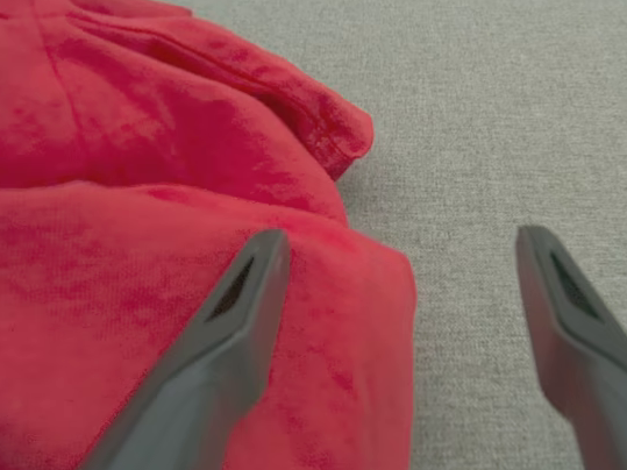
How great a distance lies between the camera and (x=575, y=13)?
1.007 feet

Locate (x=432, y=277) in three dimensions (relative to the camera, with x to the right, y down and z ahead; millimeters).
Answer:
(38, 14, 182)

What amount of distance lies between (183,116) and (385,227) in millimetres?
87

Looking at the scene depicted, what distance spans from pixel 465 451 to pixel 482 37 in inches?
8.58

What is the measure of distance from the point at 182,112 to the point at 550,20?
0.249m

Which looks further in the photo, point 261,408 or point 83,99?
point 83,99

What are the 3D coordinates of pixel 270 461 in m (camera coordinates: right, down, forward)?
(-0.006, 0.035, 0.093)

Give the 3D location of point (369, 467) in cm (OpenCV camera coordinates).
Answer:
(1.0, 4.2, 10.7)

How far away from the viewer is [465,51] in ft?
0.908

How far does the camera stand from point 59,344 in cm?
8.4

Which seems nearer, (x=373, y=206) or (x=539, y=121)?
(x=373, y=206)

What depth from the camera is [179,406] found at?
72 millimetres

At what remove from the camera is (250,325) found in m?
0.085

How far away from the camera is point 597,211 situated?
19.6 cm

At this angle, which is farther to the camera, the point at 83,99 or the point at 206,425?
the point at 83,99

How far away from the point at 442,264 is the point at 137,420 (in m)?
0.132

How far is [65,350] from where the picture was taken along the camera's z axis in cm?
8.4

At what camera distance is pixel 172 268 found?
3.66 inches

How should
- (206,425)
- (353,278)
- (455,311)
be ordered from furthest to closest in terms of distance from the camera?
(455,311), (353,278), (206,425)

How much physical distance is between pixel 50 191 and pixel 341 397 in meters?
0.059

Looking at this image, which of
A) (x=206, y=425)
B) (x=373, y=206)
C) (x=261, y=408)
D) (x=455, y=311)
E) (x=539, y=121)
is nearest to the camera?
(x=206, y=425)

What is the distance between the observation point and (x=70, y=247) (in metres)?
0.087
